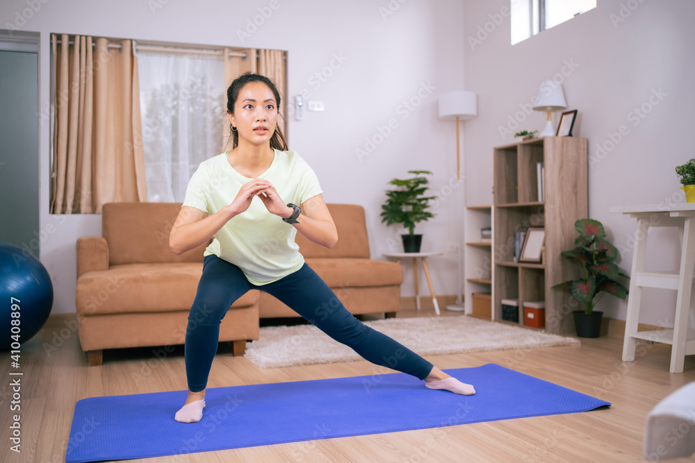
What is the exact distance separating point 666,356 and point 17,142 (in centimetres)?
510

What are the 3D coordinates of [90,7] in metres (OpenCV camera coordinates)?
(-1.87, -1.63, 4.07)

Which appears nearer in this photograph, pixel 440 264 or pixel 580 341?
pixel 580 341

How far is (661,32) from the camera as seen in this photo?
3125 mm

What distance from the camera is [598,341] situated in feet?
10.7

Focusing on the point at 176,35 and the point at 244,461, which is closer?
the point at 244,461

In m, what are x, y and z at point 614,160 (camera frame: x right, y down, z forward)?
(1.65, -0.44, 3.48)

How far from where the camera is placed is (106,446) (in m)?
1.57

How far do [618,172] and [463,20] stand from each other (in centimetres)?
235

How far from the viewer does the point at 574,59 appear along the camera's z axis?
379 centimetres

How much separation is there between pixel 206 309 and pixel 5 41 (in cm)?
360

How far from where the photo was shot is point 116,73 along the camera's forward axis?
13.8 feet

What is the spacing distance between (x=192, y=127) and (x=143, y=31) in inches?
30.6

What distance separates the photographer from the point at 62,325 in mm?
3863

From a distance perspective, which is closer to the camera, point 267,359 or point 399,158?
point 267,359

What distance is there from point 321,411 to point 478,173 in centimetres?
343

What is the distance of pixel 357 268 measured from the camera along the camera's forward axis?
152 inches

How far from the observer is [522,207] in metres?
4.13

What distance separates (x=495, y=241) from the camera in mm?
4059

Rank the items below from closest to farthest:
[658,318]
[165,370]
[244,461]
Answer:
[244,461], [165,370], [658,318]

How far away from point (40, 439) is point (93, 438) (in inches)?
7.0

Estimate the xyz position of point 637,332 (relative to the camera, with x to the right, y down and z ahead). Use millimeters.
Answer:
(1404, 491, 2723)

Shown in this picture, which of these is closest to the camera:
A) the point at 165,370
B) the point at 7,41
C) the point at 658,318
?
the point at 165,370
